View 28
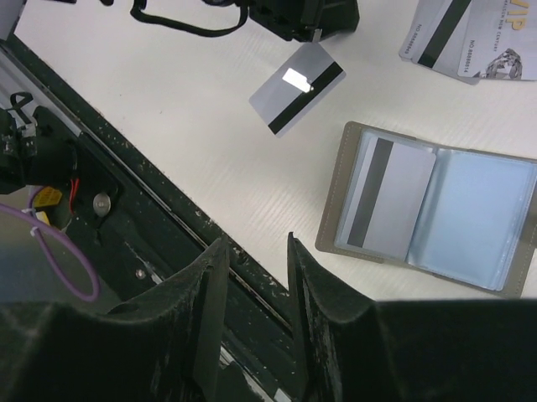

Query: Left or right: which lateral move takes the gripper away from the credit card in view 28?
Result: left
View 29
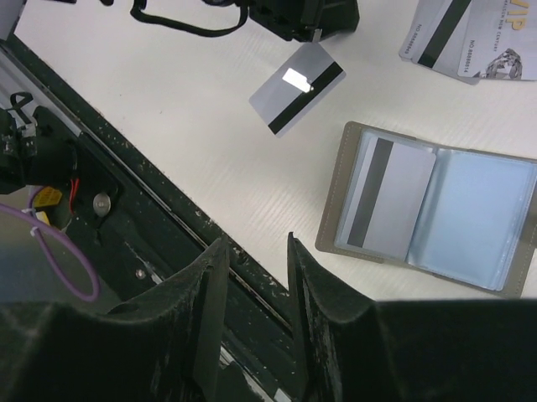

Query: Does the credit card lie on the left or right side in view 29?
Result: right
